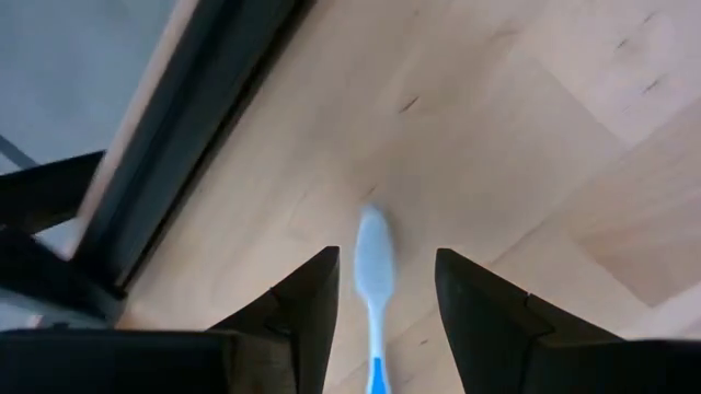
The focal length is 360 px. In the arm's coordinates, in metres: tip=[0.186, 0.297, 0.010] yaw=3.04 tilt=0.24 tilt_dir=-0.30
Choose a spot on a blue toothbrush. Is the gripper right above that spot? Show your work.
Blue toothbrush: pixel (374, 287)
Where the gripper would land: (392, 242)
Gap right in the image ≈ -0.006 m
Gap up in the image ≈ -0.018 m
Image right, in the arm's axes = (cos(yaw), sin(yaw)) = (cos(3.04), sin(3.04)) = (-0.995, 0.101)
Image up, in the arm's axes = (-sin(yaw), cos(yaw)) = (-0.101, -0.995)
Move = gap right × image right + gap up × image up = -0.006 × (-0.995, 0.101) + (-0.018) × (-0.101, -0.995) = (0.008, 0.017) m
New position = tip + move = (0.186, 0.297) + (0.008, 0.017) = (0.194, 0.314) m
Distance to move = √(0.008² + 0.017²) = 0.019 m
Lined up (within 0.02 m)? 0.019 < 0.02, so yes
